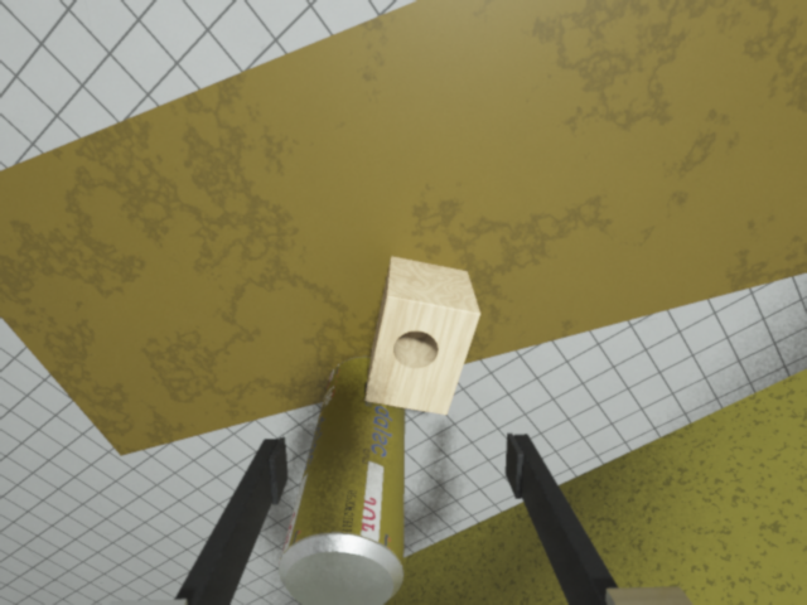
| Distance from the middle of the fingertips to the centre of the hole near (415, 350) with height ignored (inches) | 0.4 inches |
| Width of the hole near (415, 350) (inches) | 0.9 inches |
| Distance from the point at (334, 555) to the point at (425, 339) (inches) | 4.7 inches |
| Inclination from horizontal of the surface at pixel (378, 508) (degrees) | 90 degrees |
